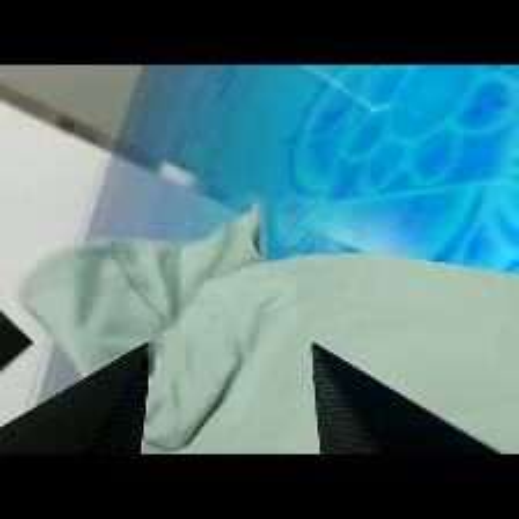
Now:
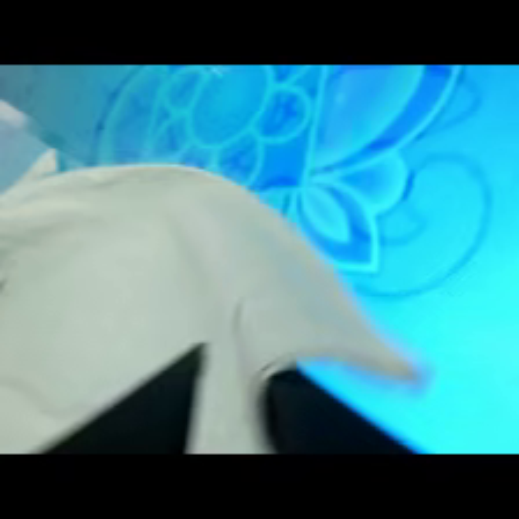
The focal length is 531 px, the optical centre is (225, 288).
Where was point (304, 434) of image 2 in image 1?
on the gripper
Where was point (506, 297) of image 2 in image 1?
out of view
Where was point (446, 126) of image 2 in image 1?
out of view
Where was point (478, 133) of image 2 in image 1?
out of view
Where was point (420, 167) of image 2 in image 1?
out of view
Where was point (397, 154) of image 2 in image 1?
out of view
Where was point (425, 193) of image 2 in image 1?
out of view
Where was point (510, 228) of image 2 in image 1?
out of view
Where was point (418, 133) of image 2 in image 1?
out of view
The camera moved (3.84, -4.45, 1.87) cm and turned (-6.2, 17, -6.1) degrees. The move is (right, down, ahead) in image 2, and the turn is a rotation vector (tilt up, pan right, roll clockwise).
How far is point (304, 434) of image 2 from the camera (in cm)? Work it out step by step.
Match in image 1: it moves with the camera, so can't triangulate
Depth ≈ 11.3 cm
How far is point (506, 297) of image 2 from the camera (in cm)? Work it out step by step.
Match in image 1: out of view, so can't triangulate
Depth ≈ 27.1 cm
